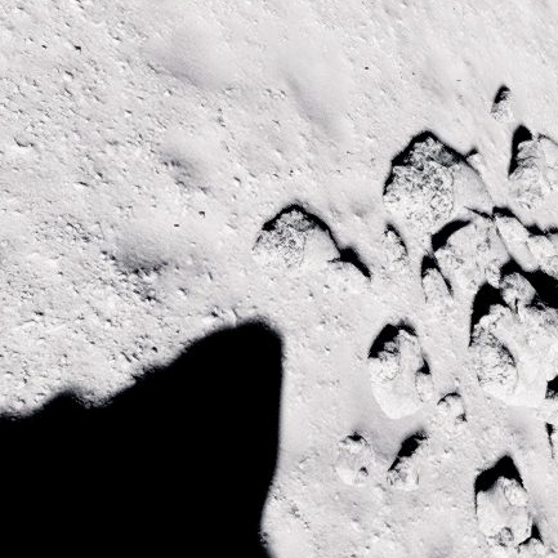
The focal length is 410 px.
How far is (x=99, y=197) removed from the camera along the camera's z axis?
12.1 ft

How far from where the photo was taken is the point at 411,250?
577 cm

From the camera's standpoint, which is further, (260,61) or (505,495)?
(505,495)

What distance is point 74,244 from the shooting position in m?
3.52

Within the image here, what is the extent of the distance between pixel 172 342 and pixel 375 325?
256 cm

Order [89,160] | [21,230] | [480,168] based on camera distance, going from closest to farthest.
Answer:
[21,230] < [89,160] < [480,168]

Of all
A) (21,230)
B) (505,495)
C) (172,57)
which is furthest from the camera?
(505,495)

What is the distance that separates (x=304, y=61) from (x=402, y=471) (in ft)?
17.0

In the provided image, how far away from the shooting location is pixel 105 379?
3.52 meters

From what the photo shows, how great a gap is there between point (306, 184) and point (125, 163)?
7.06ft

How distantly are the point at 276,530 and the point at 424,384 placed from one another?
239cm

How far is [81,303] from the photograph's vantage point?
138 inches

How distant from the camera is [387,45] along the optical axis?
6.29m

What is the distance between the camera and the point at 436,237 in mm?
6075

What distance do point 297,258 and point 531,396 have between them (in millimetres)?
4004

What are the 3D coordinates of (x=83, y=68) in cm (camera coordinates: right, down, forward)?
(-195, -209, 378)

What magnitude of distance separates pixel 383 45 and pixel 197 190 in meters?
4.09

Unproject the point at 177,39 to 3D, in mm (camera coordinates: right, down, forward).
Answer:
(-1158, -2716, 4398)

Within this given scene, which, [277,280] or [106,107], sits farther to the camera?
[277,280]

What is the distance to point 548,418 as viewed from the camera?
21.2 ft

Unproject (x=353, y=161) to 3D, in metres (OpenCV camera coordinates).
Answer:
(0.96, -1.57, 5.48)

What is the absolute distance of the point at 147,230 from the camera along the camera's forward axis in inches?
153

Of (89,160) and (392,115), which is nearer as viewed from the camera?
(89,160)
